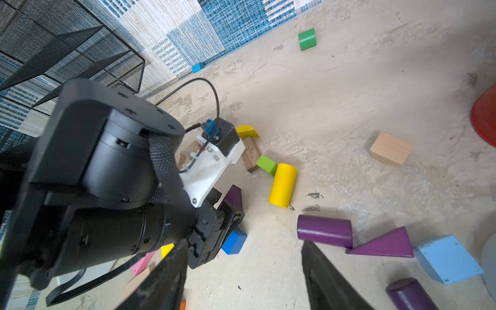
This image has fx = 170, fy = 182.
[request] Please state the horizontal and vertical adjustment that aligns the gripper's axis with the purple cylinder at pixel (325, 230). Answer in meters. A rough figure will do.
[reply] right by 0.09 meters, down by 0.08 meters
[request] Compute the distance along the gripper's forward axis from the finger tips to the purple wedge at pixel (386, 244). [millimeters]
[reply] 58 millimeters
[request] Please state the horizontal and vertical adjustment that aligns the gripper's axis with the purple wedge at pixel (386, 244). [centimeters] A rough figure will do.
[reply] right by 14 centimeters, down by 7 centimeters
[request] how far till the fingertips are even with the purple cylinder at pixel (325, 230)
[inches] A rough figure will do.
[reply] 3 inches
